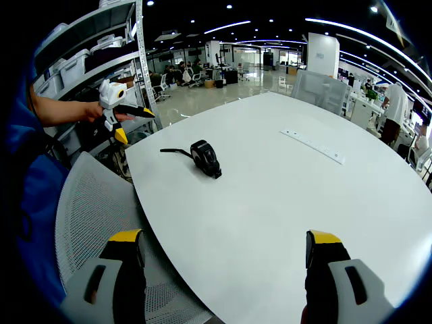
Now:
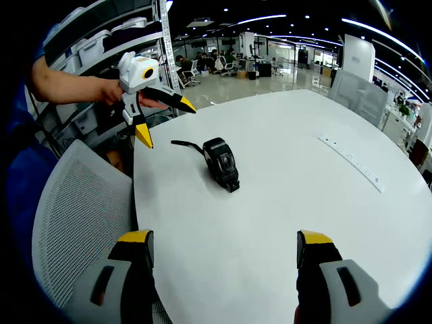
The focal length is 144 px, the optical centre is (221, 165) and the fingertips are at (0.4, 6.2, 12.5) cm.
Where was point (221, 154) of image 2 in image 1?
[206, 150]
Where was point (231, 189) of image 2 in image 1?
[216, 176]
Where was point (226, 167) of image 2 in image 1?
[210, 159]
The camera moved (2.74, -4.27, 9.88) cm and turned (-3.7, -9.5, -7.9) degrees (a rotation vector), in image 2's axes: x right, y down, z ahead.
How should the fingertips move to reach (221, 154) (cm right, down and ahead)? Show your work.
In image 1: (206, 150)
Lens distortion: small
Corrected for the turn = (206, 150) rotated by (3.7, 9.5, 7.9) degrees = (233, 140)
Shift in y = 140 - 154 = -14 px
Pixels from centre = 140 - 165 = -25 px
Depth = (focal length * move down - pixels from centre * move ahead) / shift = (144 * (-4.27) - (-25) * 9.88) / (-14) = (-614.88 - (-247)) / (-14) = -367.88 / (-14) = 26.3 cm
Right of the camera = (x - centre x) * depth / focal length = (221 - 221) * 26.3 / 144 = 0.0 cm
Down from the camera = (y - centre y) * depth / focal length = (154 - 165) * 26.3 / 144 = -2.0 cm
Offset = (right, down, depth) - fingertips = (0.0, -2.0, 26.3) - (0.4, 6.2, 12.5) = (-0.4, -8.2, 13.8) cm
Between the fingers? no
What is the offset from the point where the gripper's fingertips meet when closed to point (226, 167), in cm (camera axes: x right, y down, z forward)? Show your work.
In image 1: (210, 159)
Lens distortion: small
Corrected for the turn = (210, 159) rotated by (3.7, 9.5, 7.9) degrees = (235, 150)
Shift in y = 150 - 167 = -17 px
Pixels from centre = 150 - 165 = -15 px
Depth = (focal length * move down - pixels from centre * move ahead) / shift = (144 * (-4.27) - (-15) * 9.88) / (-17) = (-614.88 - (-148.2)) / (-17) = -466.68 / (-17) = 27.5 cm
Right of the camera = (x - centre x) * depth / focal length = (226 - 221) * 27.5 / 144 = 1.0 cm
Down from the camera = (y - centre y) * depth / focal length = (167 - 165) * 27.5 / 144 = 0.4 cm
Offset = (right, down, depth) - fingertips = (1.0, 0.4, 27.5) - (0.4, 6.2, 12.5) = (0.6, -5.8, 15.0) cm
Between the fingers? no
